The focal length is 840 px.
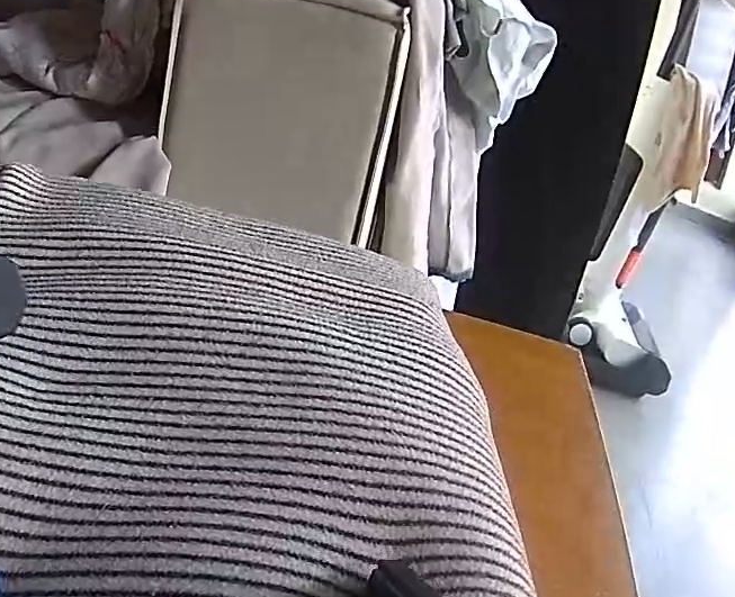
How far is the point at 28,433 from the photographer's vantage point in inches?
6.02

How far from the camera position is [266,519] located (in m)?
0.145

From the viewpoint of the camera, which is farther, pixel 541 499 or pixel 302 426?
pixel 541 499

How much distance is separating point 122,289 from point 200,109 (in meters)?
0.713

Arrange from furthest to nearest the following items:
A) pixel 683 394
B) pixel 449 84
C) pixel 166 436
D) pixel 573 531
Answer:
pixel 683 394
pixel 449 84
pixel 573 531
pixel 166 436

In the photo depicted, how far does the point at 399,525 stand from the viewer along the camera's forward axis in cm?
15.1

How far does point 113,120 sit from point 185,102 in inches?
4.46

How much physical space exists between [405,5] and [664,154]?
93.0 centimetres

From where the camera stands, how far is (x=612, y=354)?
1.758 m

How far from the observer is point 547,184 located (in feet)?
4.550

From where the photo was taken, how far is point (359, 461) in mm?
162

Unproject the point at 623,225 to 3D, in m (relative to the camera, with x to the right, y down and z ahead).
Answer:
(0.545, -0.160, 1.723)

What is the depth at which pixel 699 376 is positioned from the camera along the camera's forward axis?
6.673 ft

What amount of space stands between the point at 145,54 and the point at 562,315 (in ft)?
2.925

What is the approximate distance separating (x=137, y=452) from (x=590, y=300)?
1730 millimetres

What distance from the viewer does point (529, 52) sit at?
1.127 meters

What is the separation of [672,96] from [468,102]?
0.676 meters

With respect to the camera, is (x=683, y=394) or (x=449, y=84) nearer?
(x=449, y=84)

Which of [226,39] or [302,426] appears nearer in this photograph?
[302,426]

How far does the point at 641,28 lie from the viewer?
4.256 feet

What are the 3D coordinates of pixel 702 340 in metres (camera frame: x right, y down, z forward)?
(0.974, 0.096, 2.288)

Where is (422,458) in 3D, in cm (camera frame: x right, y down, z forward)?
(1.2, 3.2, 16.8)

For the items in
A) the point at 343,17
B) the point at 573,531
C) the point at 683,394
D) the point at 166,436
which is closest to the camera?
the point at 166,436
